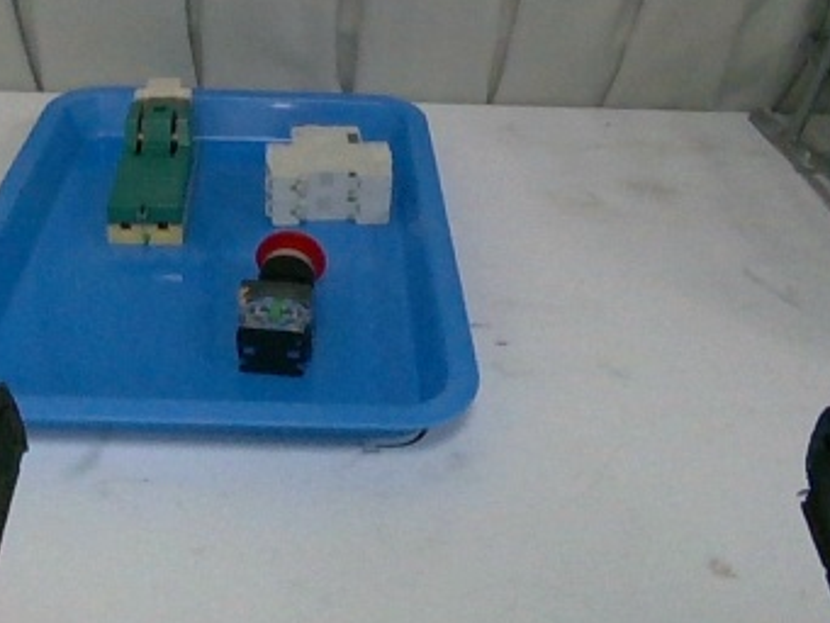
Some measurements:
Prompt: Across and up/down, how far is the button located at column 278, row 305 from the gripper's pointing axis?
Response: left: 0.024 m / down: 0.215 m

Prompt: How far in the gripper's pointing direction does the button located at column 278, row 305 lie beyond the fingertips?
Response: 0.307 m

